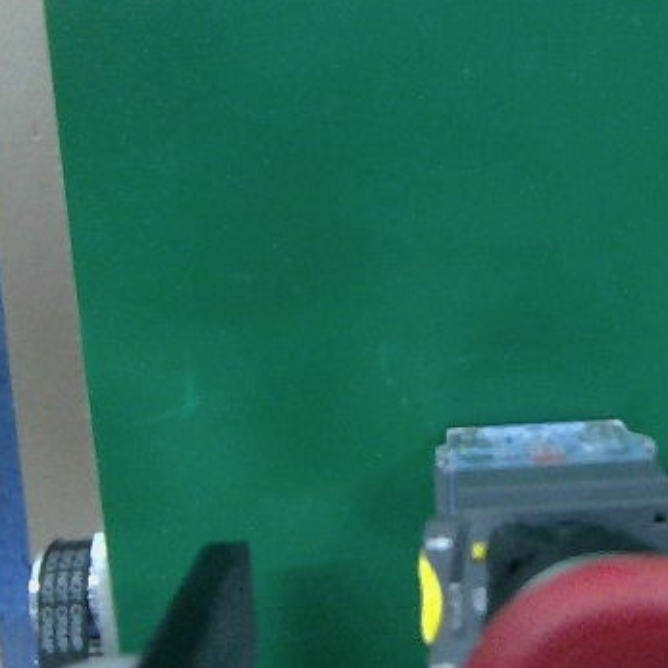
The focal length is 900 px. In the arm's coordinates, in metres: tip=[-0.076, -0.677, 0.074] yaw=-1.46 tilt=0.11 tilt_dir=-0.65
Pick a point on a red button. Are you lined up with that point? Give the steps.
Red button: pixel (634, 647)
Going straight down, the gripper lands at: (512, 559)
Offset right in the image ≈ 0.008 m
Offset up in the image ≈ 0.007 m (as if seen from straight overhead; perspective puts the point's pixel below the landing spot)
Image right, in the arm's axes = (cos(yaw), sin(yaw)) = (cos(-1.46), sin(-1.46)) = (0.111, -0.994)
Image up, in the arm's axes = (-sin(yaw), cos(yaw)) = (0.994, 0.111)
Move = offset right × image right + offset up × image up = 0.008 × (0.111, -0.994) + 0.007 × (0.994, 0.111) = (0.008, -0.007) m
New position = tip + move = (-0.076, -0.677) + (0.008, -0.007) = (-0.068, -0.684) m
Distance to move = √(0.008² + (-0.007)²) = 0.011 m
Lined up (within 0.02 m)? 0.011 < 0.02, so yes
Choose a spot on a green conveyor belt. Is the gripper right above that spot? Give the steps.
Green conveyor belt: pixel (462, 160)
Going straight down, the gripper lands at: (512, 559)
Offset right in the image ≈ -0.007 m
Offset up in the image ≈ 0.071 m
Image right, in the arm's axes = (cos(yaw), sin(yaw)) = (cos(-1.46), sin(-1.46)) = (0.111, -0.994)
Image up, in the arm's axes = (-sin(yaw), cos(yaw)) = (0.994, 0.111)
Move = offset right × image right + offset up × image up = -0.007 × (0.111, -0.994) + 0.071 × (0.994, 0.111) = (0.070, 0.015) m
New position = tip + move = (-0.076, -0.677) + (0.070, 0.015) = (-0.006, -0.662) m
Distance to move = √(0.070² + 0.015²) = 0.072 m
Lined up (within 0.02 m)? 0.072 ≥ 0.02, so no
